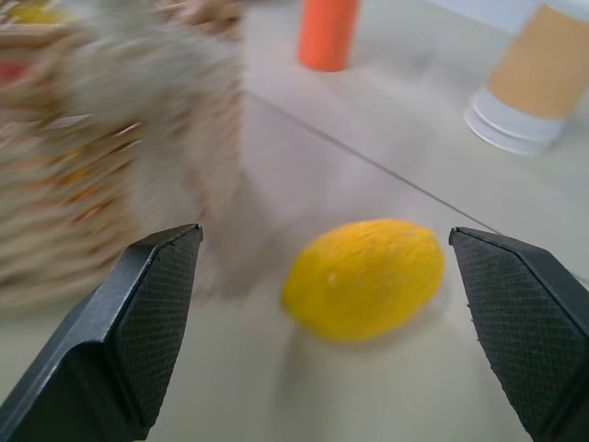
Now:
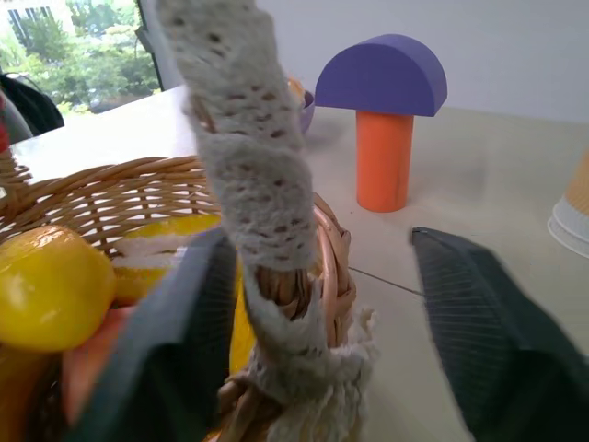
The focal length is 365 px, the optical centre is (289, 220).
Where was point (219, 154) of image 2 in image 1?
moved
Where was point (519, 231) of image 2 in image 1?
[437, 111]
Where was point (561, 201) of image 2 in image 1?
[482, 90]
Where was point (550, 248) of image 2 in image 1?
[457, 129]
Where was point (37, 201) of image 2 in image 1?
out of view
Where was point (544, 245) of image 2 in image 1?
[453, 126]
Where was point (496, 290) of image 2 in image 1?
on the gripper
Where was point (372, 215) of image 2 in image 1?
[307, 71]
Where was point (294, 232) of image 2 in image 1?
moved
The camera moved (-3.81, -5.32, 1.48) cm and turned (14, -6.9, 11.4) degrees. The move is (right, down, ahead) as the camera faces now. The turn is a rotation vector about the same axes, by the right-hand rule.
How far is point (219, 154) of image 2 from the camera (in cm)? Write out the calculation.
Same point in image 1: it moved, so can't triangulate
Depth by eye: about 6.2 cm
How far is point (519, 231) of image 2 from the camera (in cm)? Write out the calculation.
Same point in image 1: (437, 111)
Lens distortion: small
Corrected for the turn = (437, 111) rotated by (-14, 6.9, -11.4) degrees = (465, 168)
Disparity in y = 168 - 231 = -63 px
Pixels from centre = 168 - 220 = -52 px
Depth = (focal length * move down - pixels from centre * move ahead) / disparity = (365 * (-5.32) - (-52) * 1.48) / (-63) = (-1941.8 - (-76.96)) / (-63) = -1864.84 / (-63) = 29.6 cm
